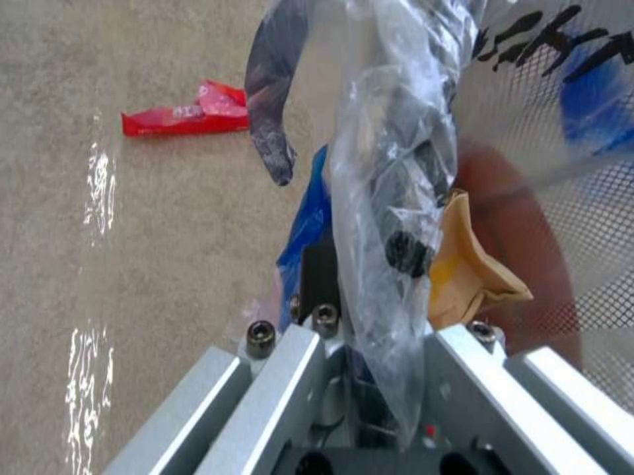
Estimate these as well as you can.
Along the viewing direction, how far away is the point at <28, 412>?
13.4 inches

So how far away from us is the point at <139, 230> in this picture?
17.1 inches

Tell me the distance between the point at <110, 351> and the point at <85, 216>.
5.5 inches

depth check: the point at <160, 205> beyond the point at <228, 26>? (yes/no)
no

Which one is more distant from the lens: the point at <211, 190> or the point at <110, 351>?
the point at <211, 190>

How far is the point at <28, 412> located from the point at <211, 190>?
11.2 inches

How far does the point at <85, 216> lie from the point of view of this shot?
16.4 inches

